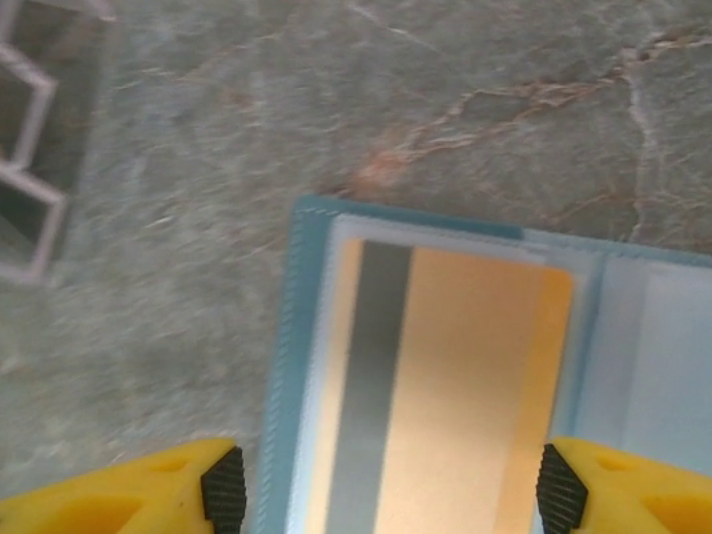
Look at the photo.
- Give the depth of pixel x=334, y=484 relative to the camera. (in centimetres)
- 13.1 cm
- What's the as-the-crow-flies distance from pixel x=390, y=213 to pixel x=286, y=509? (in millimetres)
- 82 mm
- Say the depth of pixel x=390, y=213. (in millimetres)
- 128 mm
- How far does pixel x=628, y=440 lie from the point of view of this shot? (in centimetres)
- 10.7 cm
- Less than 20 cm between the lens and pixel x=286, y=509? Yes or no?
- Yes
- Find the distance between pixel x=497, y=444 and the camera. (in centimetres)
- 11.4 cm
